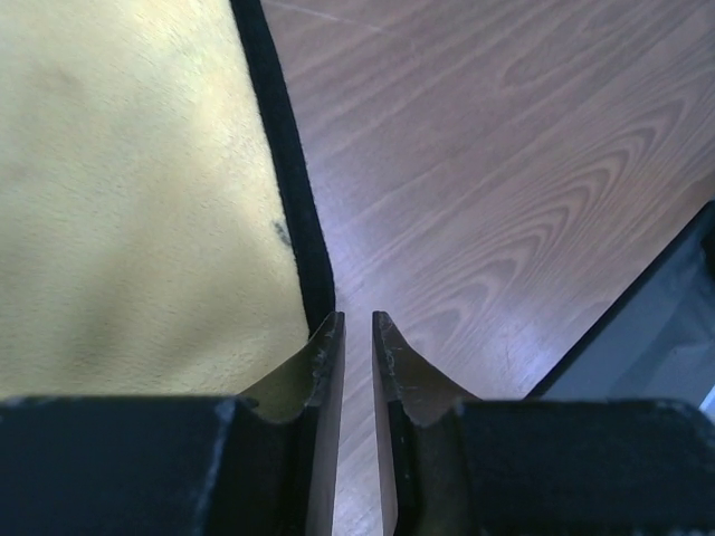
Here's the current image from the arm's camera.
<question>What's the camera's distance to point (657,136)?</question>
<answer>10.5 in</answer>
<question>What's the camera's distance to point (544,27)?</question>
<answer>8.4 in</answer>
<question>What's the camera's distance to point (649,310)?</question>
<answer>10.8 in</answer>
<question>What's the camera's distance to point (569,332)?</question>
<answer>9.5 in</answer>
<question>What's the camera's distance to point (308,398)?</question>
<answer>3.0 in</answer>
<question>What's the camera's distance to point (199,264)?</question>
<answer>5.7 in</answer>
